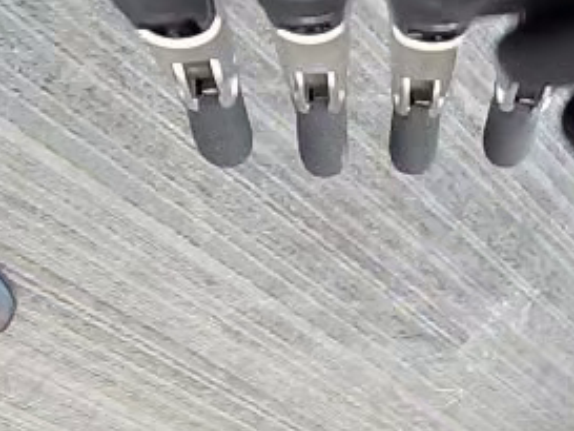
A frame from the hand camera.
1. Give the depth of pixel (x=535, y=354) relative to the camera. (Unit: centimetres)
79.4 cm
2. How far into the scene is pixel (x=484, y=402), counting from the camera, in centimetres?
80.1 cm
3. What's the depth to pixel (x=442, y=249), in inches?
28.1 in
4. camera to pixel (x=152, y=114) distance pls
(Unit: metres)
0.628 m
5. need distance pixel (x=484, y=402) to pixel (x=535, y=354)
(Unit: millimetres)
89 mm
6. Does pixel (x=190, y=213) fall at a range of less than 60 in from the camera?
Yes
